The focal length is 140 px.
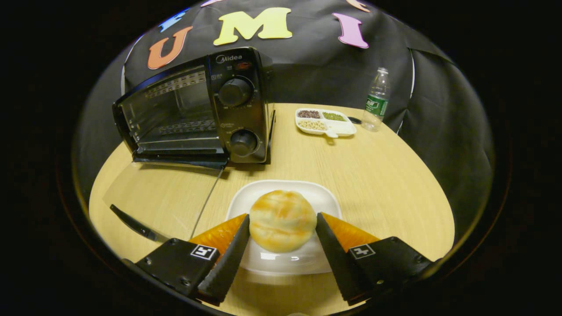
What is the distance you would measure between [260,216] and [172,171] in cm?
23.4

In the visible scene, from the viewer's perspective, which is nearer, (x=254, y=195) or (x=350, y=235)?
(x=350, y=235)

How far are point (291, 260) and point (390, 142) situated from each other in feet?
1.293

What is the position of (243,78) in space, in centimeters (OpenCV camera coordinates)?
(-4.3, -10.2, 12.5)

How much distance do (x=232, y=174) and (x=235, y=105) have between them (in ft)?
0.427

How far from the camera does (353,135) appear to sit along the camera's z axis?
0.321 metres

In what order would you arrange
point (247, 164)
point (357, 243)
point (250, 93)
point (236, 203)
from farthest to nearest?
1. point (247, 164)
2. point (236, 203)
3. point (250, 93)
4. point (357, 243)

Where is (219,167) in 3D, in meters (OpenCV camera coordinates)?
(-0.098, 0.013, 0.205)

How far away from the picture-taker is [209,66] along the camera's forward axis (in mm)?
108

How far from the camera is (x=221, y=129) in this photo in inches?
6.97

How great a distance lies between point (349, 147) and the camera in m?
0.283

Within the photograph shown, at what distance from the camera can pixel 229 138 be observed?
18.6 centimetres

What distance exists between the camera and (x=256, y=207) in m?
0.134

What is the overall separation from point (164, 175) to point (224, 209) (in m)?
0.179

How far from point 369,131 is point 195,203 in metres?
0.458

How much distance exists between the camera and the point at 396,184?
19.7 centimetres

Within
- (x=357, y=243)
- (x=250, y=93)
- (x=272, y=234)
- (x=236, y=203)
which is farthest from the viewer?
(x=236, y=203)

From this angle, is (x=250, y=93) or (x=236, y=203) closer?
(x=250, y=93)

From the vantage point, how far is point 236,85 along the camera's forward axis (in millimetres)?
123

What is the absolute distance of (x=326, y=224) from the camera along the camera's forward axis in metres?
0.114

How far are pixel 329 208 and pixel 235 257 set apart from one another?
0.133m

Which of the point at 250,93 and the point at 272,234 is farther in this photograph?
the point at 250,93

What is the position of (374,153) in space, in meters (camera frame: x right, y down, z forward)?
(0.210, -0.018, 0.267)
